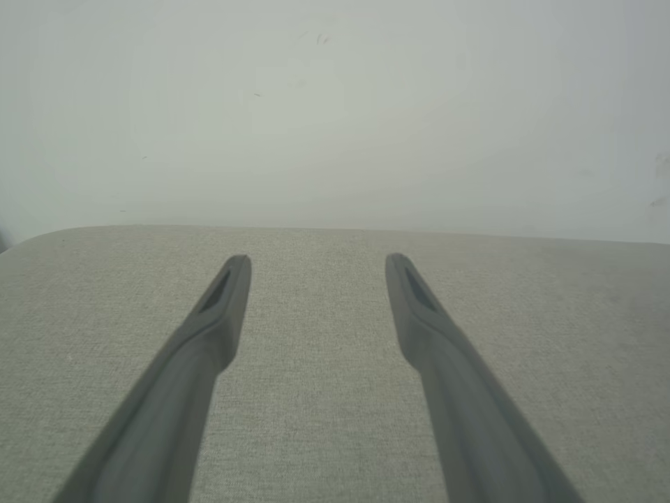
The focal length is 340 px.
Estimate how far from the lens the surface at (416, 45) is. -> 55 centimeters
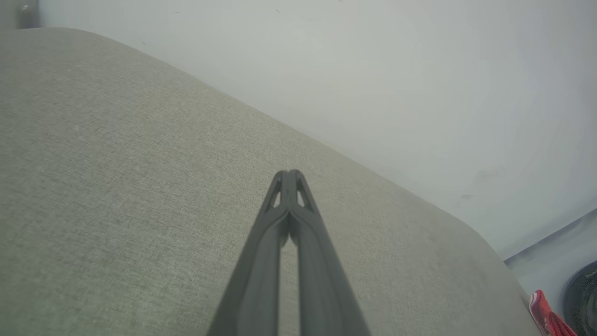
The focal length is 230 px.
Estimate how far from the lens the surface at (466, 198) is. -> 81 centimeters
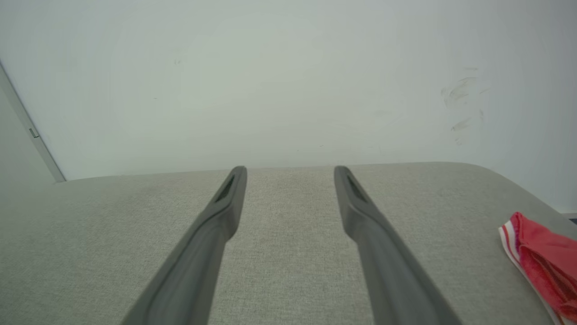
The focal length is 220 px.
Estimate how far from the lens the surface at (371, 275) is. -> 7 centimeters
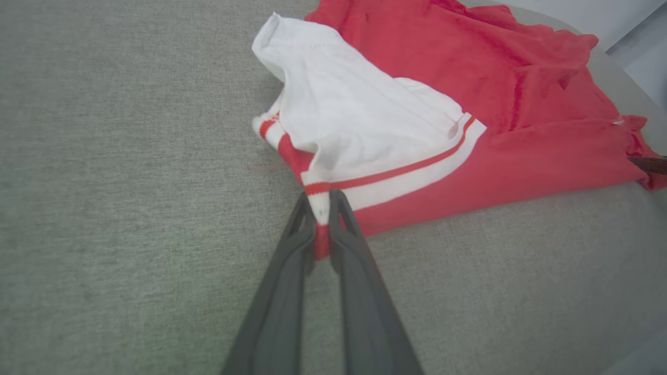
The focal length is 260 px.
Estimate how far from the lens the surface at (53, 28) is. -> 16 centimeters
